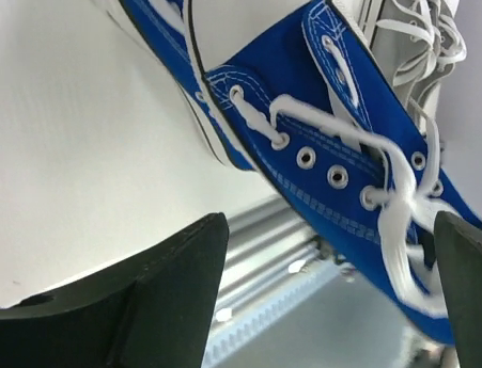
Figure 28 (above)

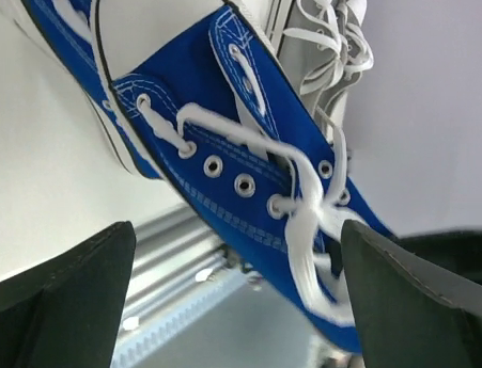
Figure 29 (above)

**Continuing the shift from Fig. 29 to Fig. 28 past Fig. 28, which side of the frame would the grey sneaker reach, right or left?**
Right.

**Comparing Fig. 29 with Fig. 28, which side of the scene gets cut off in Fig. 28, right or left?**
Right.

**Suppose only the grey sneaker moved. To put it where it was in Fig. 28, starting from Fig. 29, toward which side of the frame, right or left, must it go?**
Right.

